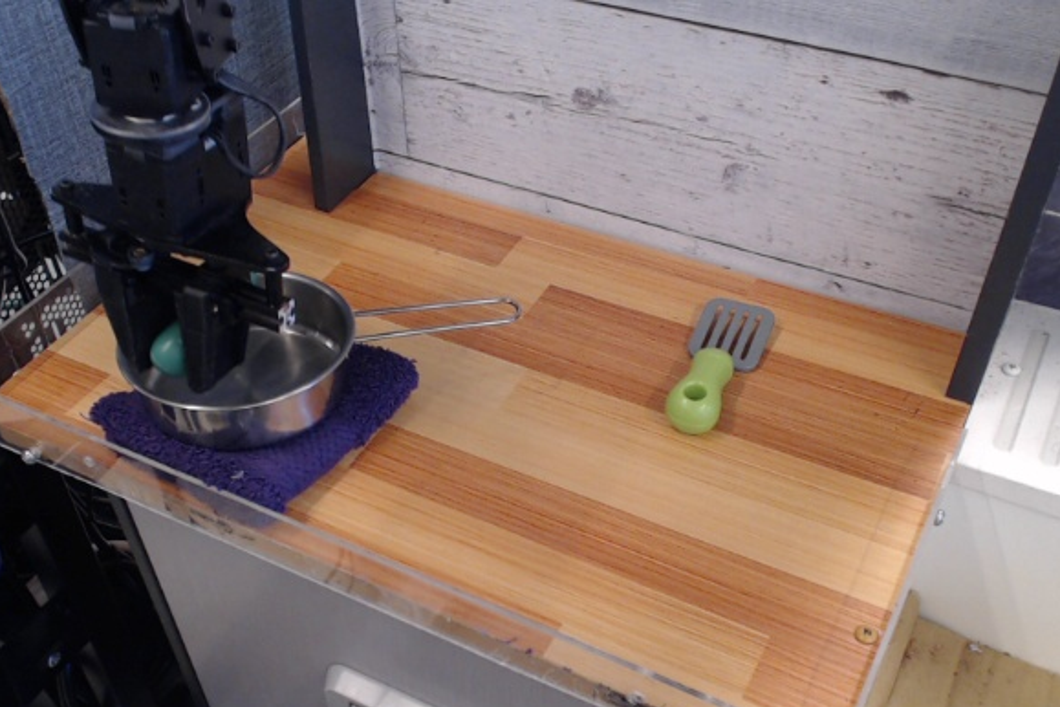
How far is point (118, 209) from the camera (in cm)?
40.2
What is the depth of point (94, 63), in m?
0.362
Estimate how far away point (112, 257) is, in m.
0.418
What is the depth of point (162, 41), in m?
0.355
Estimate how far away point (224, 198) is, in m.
0.416
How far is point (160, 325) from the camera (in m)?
0.453
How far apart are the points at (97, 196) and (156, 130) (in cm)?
6.6
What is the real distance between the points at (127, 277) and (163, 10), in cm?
10.4
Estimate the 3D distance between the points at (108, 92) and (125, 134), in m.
0.015
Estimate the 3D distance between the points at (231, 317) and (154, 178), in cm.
6.0
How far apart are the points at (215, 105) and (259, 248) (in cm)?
5.1
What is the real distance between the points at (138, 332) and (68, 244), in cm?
4.2
